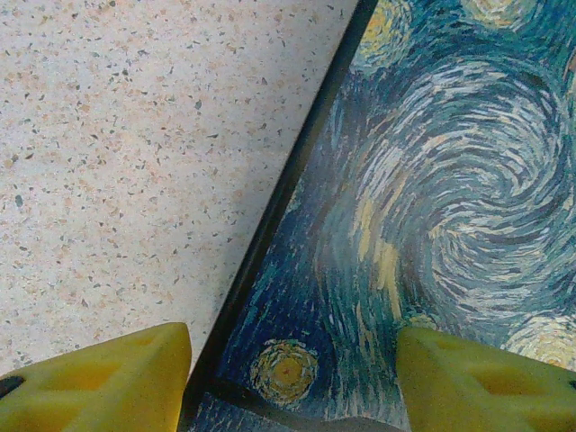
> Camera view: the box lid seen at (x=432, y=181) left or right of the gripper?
That's right.
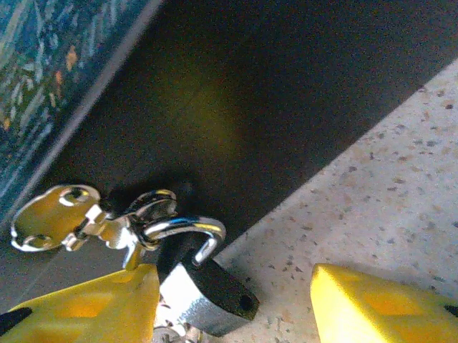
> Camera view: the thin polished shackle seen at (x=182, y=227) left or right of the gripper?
That's left.
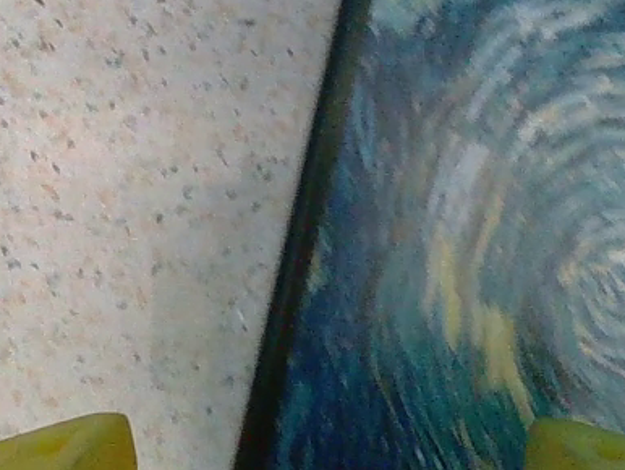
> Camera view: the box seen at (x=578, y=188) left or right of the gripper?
That's right.
